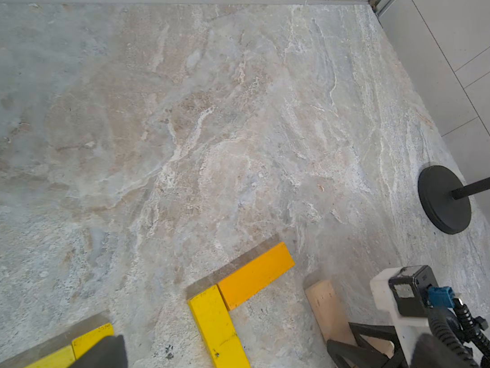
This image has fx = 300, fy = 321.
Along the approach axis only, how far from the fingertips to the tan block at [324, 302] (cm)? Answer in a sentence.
Counting only the direction the gripper points, the tan block at [324, 302] is ahead of the jaw tips by 18.2 cm.

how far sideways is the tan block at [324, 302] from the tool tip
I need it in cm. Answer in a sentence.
To line the gripper up with the tan block at [324, 302], it needs to move 6.5 cm to the right.

